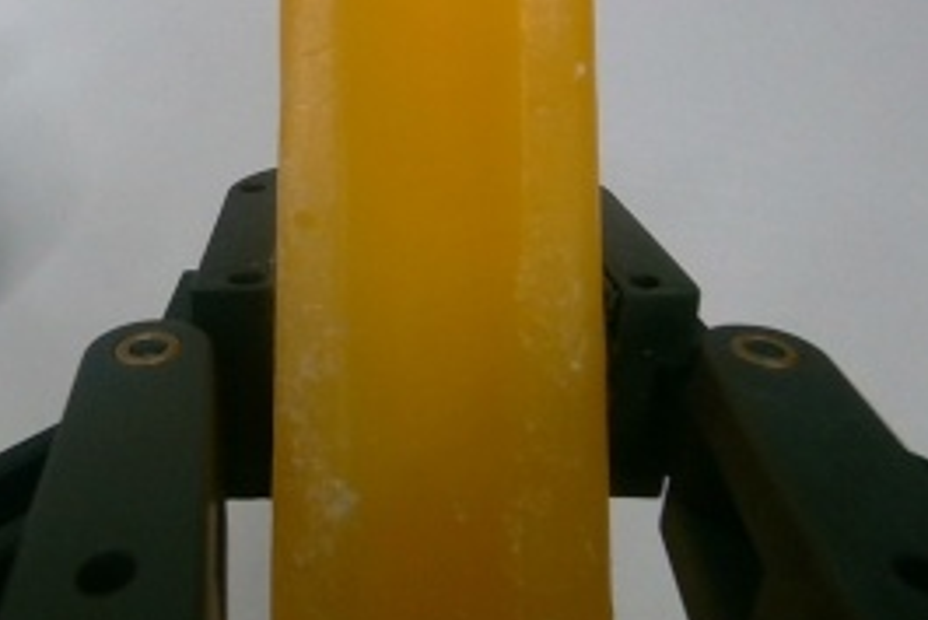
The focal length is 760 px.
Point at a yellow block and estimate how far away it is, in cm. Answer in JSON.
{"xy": [439, 558], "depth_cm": 6.9}
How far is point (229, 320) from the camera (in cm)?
8.4
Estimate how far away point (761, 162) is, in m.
0.23
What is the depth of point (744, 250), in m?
0.22
